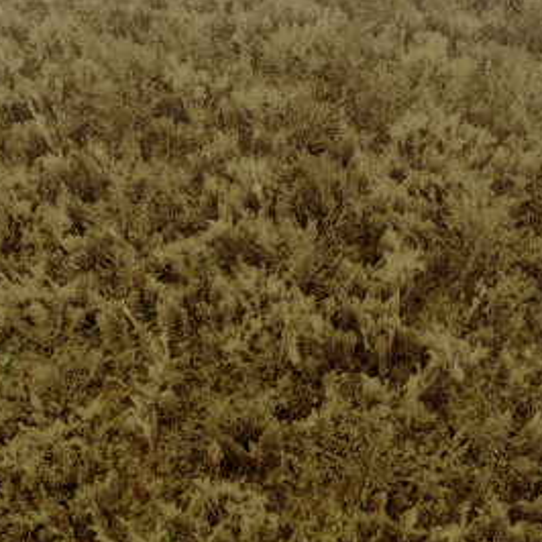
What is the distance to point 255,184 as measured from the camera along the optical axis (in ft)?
16.6

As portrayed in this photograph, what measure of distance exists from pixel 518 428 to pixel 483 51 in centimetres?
432

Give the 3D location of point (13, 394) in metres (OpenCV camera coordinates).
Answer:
(-1.32, 0.63, 3.87)

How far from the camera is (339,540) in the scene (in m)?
3.55

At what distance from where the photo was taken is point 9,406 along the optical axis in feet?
13.0

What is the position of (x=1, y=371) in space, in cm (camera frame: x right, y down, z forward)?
(-157, 58, 438)

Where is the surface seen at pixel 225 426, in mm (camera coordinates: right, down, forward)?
(-210, 821, 3701)

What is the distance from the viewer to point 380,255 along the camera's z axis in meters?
4.77

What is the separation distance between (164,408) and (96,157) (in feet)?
7.19

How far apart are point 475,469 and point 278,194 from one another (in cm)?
233

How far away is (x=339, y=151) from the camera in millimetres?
5481

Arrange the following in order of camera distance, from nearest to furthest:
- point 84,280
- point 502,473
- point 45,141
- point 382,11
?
point 502,473 → point 84,280 → point 45,141 → point 382,11

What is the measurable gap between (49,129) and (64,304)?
6.33 ft

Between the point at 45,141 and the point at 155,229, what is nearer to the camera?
the point at 155,229

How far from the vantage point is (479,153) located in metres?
5.25

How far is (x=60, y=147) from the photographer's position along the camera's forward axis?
5.25 metres

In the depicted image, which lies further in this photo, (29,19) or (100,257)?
(29,19)

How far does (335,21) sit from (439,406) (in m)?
4.10

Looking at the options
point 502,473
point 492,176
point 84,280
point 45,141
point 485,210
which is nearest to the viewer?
point 502,473

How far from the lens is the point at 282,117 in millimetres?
5909

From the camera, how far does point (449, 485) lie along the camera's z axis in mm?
3687

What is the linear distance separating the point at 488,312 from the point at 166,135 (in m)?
3.15

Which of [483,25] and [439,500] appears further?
[483,25]
